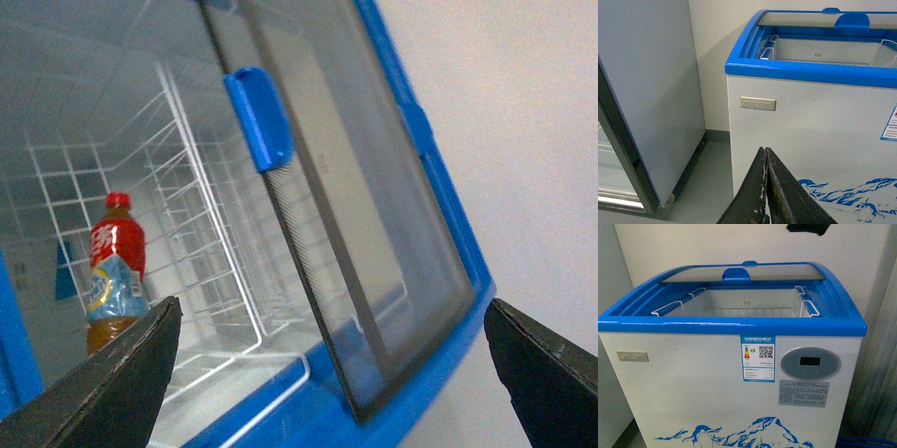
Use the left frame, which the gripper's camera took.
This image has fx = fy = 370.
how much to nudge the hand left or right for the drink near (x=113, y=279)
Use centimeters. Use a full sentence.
The left/right displacement of the drink near (x=113, y=279) relative to the tool tip is 21.2 cm to the left.

